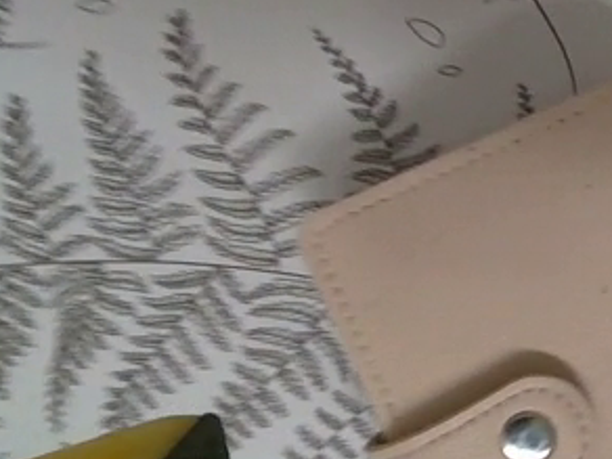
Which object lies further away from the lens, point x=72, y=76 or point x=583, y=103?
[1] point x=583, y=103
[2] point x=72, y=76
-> 2
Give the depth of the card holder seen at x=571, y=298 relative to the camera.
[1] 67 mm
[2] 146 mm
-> 2
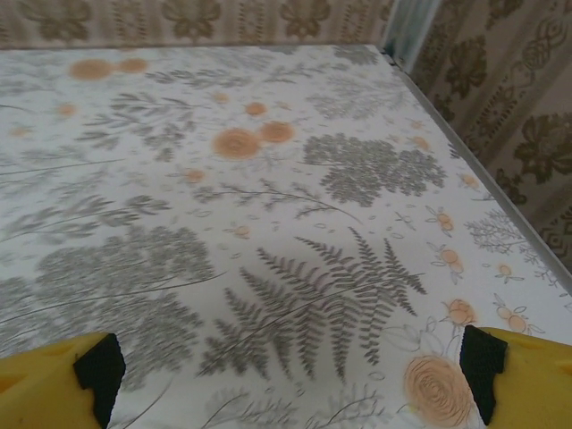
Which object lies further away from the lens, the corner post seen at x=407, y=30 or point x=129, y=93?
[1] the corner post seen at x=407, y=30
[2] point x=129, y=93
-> 1
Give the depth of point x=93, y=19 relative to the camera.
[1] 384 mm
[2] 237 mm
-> 1
